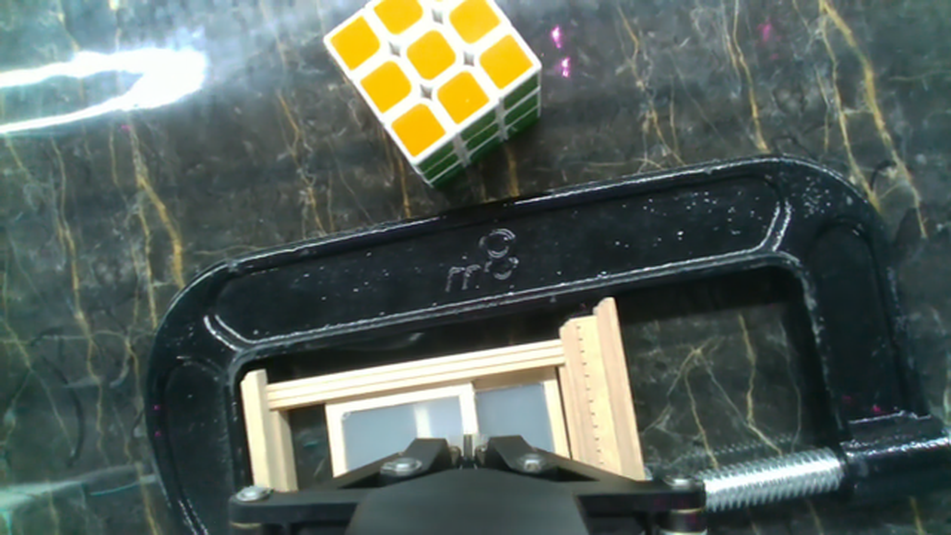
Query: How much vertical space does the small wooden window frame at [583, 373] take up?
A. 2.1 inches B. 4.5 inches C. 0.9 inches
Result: C
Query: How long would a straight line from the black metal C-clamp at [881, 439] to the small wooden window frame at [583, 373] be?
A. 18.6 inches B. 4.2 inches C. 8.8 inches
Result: B
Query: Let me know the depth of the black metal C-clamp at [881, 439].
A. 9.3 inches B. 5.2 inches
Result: A
